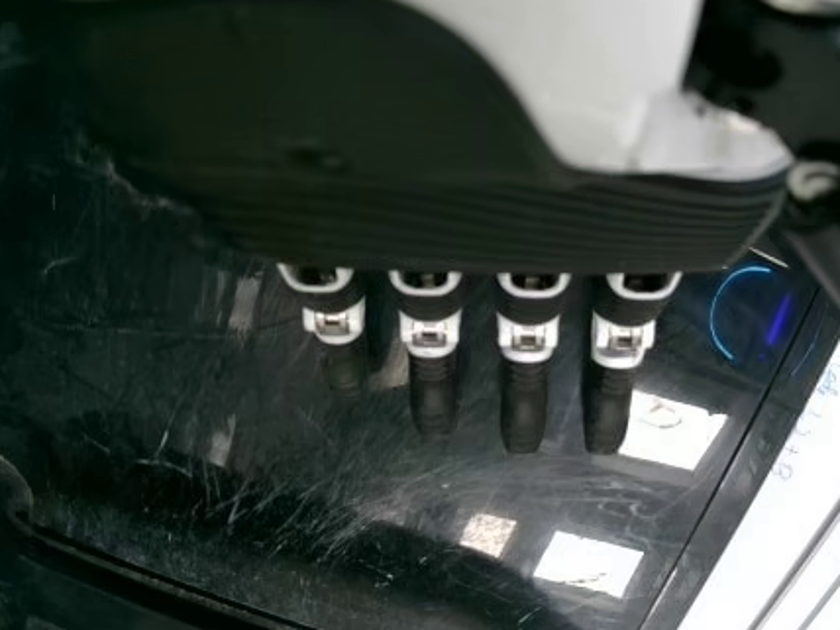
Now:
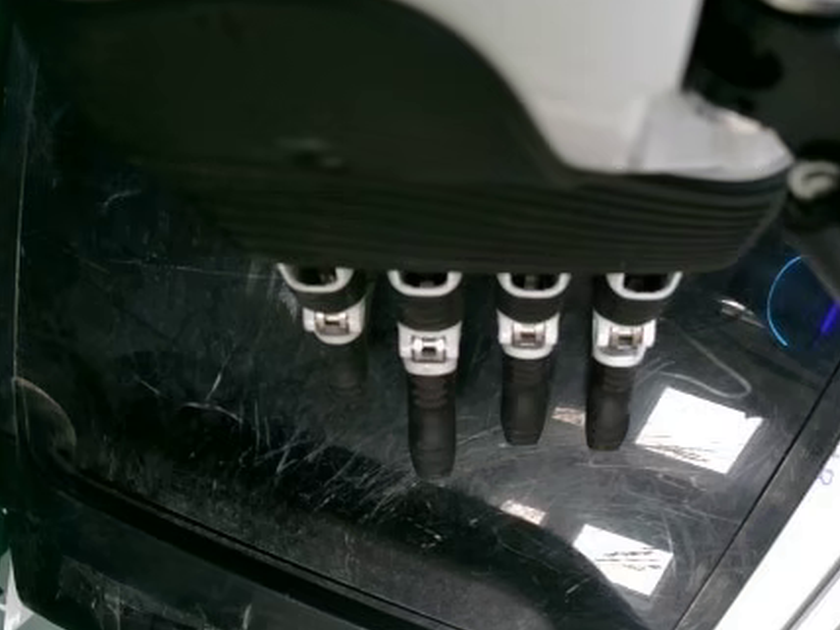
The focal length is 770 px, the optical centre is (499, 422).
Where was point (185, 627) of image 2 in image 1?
out of view
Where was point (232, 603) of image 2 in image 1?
out of view
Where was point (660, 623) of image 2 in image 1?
out of view
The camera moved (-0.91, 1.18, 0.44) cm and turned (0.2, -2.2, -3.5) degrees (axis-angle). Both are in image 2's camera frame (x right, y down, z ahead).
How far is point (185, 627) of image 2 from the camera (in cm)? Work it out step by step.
Same point in image 1: out of view, so can't triangulate
Depth by eye: about 27.9 cm
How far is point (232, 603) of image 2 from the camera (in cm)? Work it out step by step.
Same point in image 1: out of view, so can't triangulate
Depth by eye: about 21.4 cm
